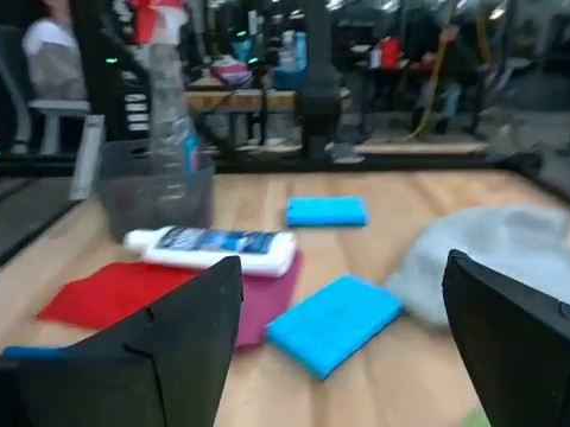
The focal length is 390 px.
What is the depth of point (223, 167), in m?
0.709
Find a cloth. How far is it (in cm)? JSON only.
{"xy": [511, 237], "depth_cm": 44.2}
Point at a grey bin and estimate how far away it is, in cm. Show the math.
Pixel: (137, 206)
Edge pixels: (97, 190), (213, 190)
Size in the image = 213 - 97 = 116 px
Physical size: about 14.2 cm
Distance from the camera = focal length * physical size / size in the image = 390 * 14.2 / 116 = 47.7 cm
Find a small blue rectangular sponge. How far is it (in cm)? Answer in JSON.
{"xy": [329, 325], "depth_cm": 31.2}
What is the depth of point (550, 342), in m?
0.064
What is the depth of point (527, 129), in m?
5.060
